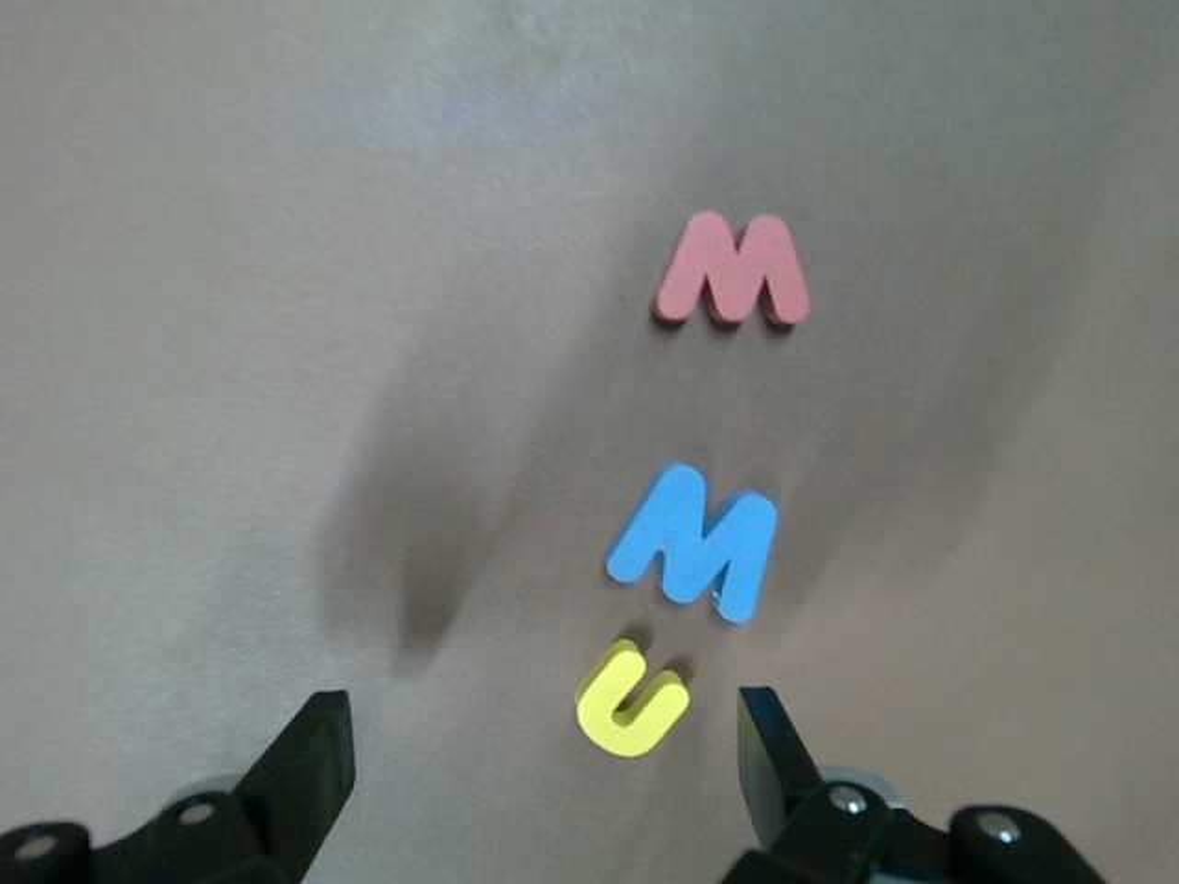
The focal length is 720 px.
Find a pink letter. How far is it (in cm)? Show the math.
Position in the image: (734, 271)
Opposite edges: (669, 265), (799, 269)
Apparent size = sqrt((799 - 669)^2 + (269 - 265)^2) = 130 px
Actual size ≈ 3.1 cm
Depth = focal length * actual size / apparent size = 720 * 3.1 / 130 = 17.2 cm
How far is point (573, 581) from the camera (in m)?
0.179
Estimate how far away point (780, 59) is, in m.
0.166
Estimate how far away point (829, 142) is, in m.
0.170
